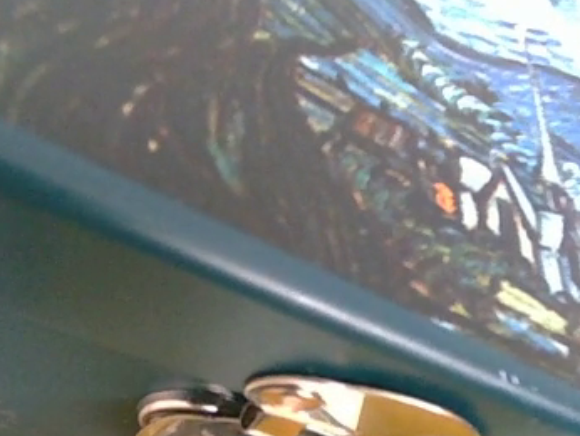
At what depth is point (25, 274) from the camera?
1.82 inches

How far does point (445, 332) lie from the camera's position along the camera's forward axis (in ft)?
0.182

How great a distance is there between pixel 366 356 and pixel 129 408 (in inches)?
1.43

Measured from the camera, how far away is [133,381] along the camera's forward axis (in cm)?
7.0

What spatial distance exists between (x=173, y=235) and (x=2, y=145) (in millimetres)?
12

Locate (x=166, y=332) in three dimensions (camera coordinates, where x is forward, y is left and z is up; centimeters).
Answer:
(5.1, 1.0, -0.9)

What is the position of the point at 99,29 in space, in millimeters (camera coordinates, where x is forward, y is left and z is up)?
(52, 15, 15)

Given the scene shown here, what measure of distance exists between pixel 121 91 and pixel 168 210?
0.036ft

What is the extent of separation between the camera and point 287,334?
5.0 centimetres

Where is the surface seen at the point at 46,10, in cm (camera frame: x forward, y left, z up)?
(5.0, 1.8, 1.5)

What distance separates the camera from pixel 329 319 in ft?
0.163

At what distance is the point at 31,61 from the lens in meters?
0.047

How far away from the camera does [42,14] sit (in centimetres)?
5.0

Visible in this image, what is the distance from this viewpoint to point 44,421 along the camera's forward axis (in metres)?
0.082

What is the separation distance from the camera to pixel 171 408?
7.0 cm

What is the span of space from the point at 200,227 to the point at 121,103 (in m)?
0.012
